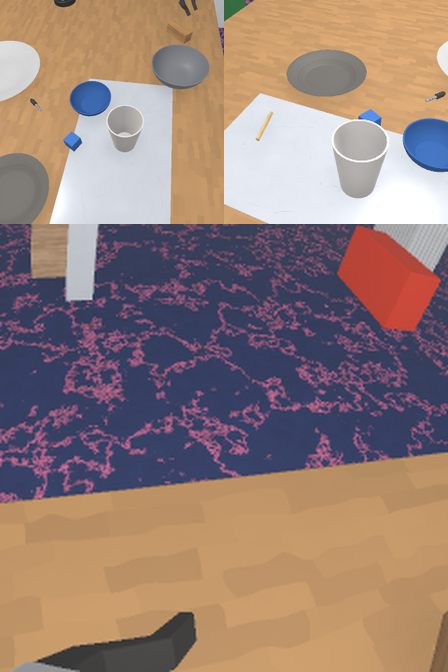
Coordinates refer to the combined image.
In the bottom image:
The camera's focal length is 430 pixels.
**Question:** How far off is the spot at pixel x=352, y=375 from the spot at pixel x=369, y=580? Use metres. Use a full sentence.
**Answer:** The Euclidean distance from the spot at pixel x=369, y=580 to the spot at pixel x=352, y=375 measures 1.53 meters.

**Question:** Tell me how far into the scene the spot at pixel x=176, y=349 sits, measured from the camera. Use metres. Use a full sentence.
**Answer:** The camera sees the spot at pixel x=176, y=349 at a depth of 1.52 meters.

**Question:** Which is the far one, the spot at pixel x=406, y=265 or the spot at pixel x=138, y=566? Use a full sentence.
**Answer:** Measured from the camera, the farther of the spot at pixel x=406, y=265 and the spot at pixel x=138, y=566 is the spot at pixel x=406, y=265.

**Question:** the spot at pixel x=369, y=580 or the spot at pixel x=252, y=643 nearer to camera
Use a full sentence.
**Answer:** Of the spot at pixel x=369, y=580 and the spot at pixel x=252, y=643, nearest the camera position is the spot at pixel x=252, y=643.

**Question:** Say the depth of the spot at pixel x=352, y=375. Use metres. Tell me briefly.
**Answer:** The depth of the spot at pixel x=352, y=375 is 1.62 meters.

